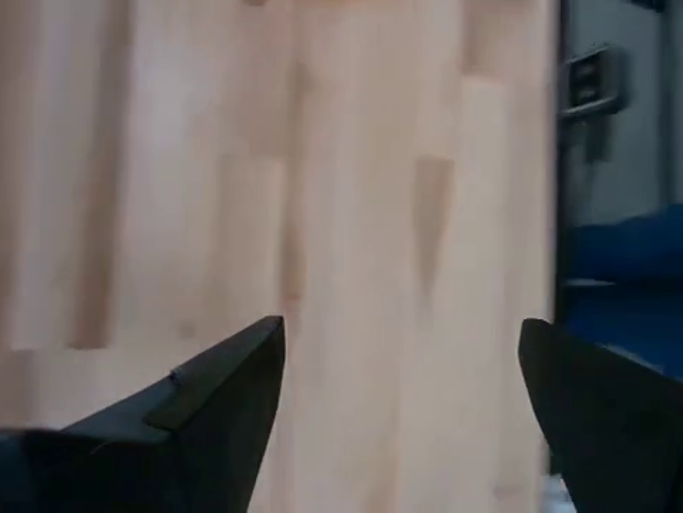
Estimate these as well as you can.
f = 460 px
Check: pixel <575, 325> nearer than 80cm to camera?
yes
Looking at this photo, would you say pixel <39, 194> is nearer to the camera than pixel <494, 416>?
yes
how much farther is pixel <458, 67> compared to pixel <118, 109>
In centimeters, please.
That's about 8.6cm.
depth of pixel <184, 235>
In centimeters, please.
Looks like 26.8cm.
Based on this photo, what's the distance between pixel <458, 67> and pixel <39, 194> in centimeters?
Looks like 28.5cm.
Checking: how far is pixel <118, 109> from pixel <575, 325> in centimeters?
Looks like 37.4cm.
